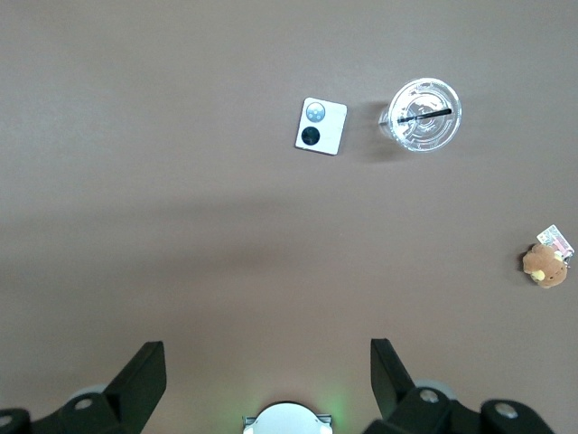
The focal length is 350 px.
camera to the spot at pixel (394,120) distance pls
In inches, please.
18.8 inches.
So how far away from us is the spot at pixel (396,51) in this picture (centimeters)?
58.1 centimeters.
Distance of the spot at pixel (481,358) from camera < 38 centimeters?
No.
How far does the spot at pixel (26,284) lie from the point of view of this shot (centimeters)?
68.3 centimeters.
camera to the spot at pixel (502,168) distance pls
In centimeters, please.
61.7 centimeters.
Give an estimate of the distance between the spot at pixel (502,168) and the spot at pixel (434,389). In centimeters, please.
62.6 centimeters.
